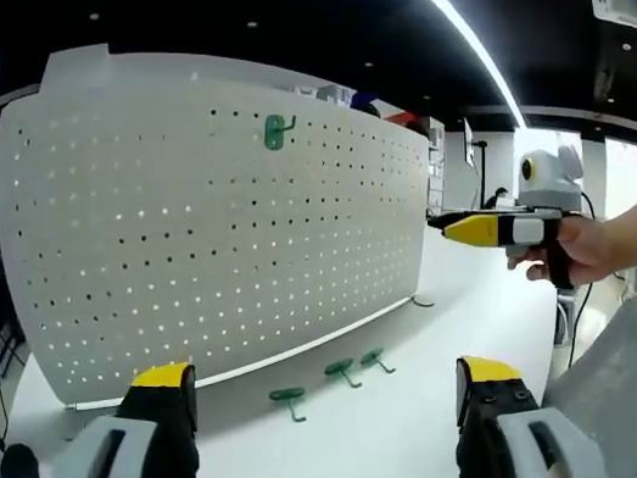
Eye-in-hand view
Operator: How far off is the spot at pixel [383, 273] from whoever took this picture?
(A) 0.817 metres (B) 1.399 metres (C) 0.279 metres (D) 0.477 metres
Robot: D
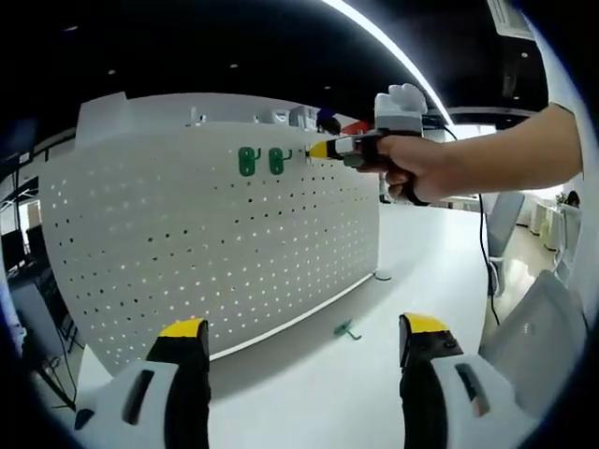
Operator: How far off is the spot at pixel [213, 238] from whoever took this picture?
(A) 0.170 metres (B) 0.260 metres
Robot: B
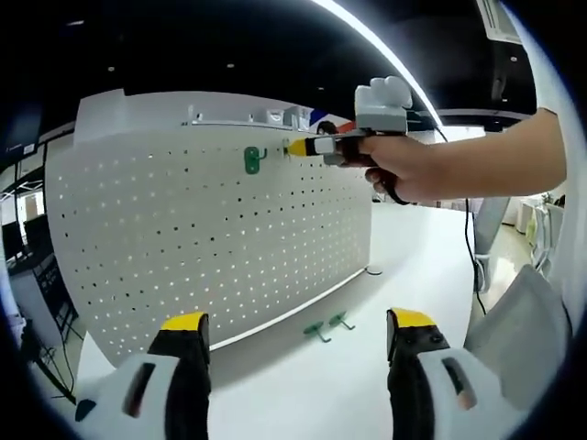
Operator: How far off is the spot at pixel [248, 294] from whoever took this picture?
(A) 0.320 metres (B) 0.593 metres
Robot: A
